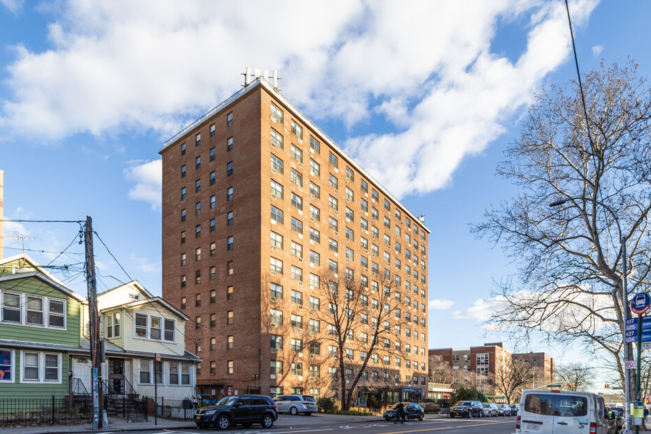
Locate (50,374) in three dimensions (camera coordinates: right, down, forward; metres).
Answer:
(-14.77, 8.48, 28.74)

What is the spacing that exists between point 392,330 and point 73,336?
51128mm

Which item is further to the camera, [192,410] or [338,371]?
[338,371]

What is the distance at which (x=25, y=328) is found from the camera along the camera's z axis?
27915 millimetres

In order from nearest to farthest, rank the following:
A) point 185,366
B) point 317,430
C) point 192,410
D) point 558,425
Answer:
point 558,425, point 317,430, point 192,410, point 185,366

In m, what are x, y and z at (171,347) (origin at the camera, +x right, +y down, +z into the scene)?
(-10.65, 9.03, 36.89)

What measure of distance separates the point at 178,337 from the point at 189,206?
896 inches

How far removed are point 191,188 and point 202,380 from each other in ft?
66.4

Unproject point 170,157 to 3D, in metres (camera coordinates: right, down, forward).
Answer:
(-18.15, -7.01, 61.80)

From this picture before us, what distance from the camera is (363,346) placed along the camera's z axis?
64.6 meters

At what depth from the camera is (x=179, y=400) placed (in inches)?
1412

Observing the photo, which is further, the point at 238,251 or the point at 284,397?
the point at 238,251

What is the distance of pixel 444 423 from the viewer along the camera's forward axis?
36.7 meters

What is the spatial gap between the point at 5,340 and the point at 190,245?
30.4 meters

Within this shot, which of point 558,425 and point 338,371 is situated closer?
point 558,425

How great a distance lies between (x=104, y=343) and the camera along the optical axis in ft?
77.5

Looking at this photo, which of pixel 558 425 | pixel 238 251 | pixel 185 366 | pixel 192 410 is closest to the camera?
pixel 558 425

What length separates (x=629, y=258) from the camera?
25901 millimetres

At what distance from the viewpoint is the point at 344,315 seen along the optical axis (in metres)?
59.9

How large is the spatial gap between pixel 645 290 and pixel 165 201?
49663 mm

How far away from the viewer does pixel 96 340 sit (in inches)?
934

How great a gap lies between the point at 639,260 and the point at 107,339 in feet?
103

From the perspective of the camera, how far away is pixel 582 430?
14.8m
